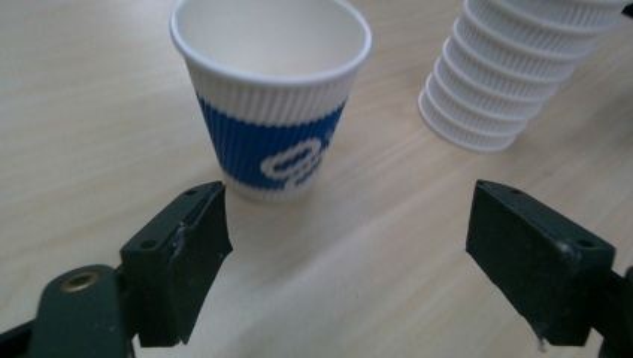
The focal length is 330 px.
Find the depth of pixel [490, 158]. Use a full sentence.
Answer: The estimated depth of pixel [490, 158] from the camera is 23.4 cm.
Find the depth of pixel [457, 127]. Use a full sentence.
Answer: The estimated depth of pixel [457, 127] from the camera is 22.8 cm.
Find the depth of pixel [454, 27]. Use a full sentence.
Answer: The estimated depth of pixel [454, 27] from the camera is 21.2 cm.
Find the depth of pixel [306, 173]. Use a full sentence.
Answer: The estimated depth of pixel [306, 173] from the camera is 17.2 cm.
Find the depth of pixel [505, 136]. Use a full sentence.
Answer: The estimated depth of pixel [505, 136] from the camera is 22.4 cm.
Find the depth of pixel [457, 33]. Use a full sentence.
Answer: The estimated depth of pixel [457, 33] from the camera is 20.8 cm.
